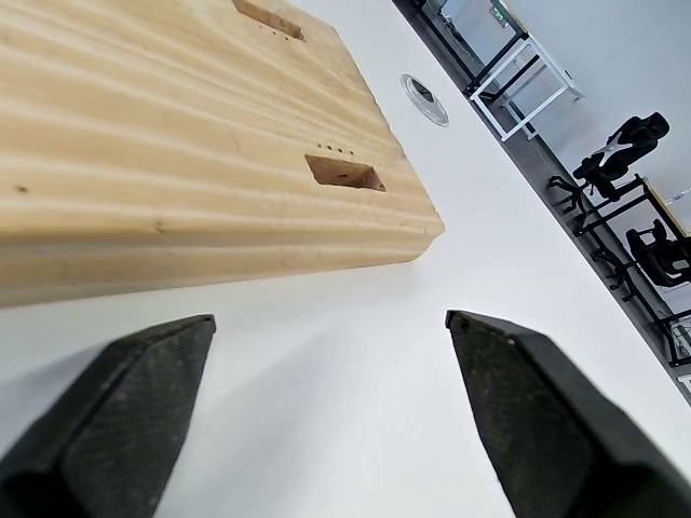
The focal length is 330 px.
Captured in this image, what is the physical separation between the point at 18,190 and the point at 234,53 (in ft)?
0.34

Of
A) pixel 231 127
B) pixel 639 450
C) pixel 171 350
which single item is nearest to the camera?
pixel 639 450

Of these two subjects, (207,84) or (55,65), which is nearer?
(55,65)

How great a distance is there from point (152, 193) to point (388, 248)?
4.18 inches

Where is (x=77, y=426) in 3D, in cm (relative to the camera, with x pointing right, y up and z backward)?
(-4.1, -2.2, -5.1)

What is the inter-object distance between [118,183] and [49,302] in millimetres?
39

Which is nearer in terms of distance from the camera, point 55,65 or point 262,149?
point 55,65

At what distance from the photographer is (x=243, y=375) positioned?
0.11 meters

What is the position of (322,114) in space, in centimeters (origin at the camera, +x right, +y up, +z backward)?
(-0.8, 8.2, -15.5)

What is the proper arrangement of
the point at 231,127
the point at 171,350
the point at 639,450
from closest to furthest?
the point at 639,450, the point at 171,350, the point at 231,127

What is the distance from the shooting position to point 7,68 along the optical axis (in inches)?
2.94

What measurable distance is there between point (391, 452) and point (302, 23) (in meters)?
0.23

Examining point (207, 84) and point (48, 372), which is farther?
point (207, 84)

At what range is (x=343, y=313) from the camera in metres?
0.15

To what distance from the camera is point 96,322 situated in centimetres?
9.3

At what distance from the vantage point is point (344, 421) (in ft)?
0.40

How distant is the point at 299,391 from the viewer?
0.12 meters

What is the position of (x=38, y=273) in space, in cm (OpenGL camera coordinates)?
(-7.0, 0.3, -7.6)

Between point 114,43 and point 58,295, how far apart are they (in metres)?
0.08

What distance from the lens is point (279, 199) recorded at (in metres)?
0.11

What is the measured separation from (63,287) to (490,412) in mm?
112

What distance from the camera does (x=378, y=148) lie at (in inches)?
6.88

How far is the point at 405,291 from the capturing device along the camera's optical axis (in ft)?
0.58
